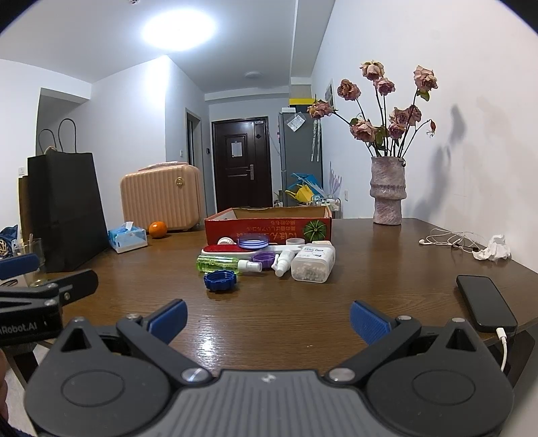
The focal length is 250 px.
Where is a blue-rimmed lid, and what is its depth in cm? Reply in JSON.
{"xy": [221, 279], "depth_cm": 41.2}
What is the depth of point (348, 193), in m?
2.099
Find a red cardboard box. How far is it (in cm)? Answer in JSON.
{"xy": [309, 223], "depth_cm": 59.5}
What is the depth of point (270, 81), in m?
3.971
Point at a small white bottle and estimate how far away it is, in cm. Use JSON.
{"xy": [312, 264], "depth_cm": 41.1}
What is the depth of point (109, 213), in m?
2.999
